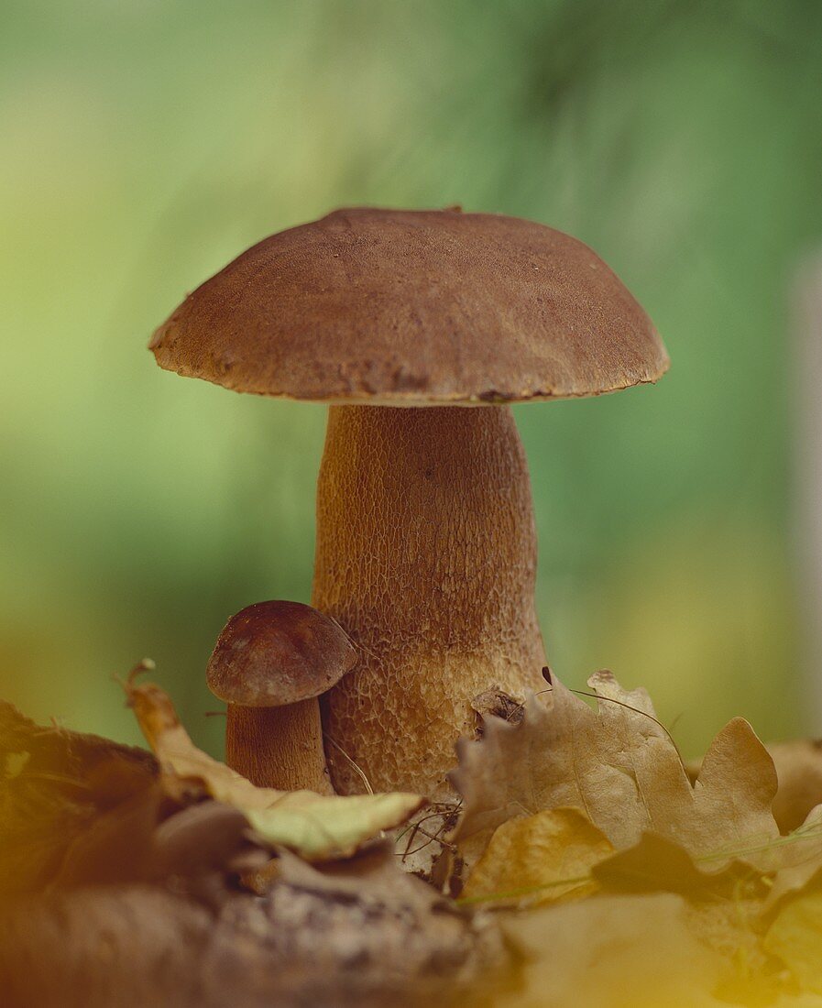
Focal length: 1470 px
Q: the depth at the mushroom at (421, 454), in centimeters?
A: 33.3 centimeters.
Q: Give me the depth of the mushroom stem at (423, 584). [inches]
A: 13.2 inches.
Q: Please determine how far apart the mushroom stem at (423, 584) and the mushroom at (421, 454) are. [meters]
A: 0.030 meters.
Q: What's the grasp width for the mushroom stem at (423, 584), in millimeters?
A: 50 millimeters.
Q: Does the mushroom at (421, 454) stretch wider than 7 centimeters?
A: Yes.
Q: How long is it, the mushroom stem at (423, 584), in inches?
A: 3.4 inches.
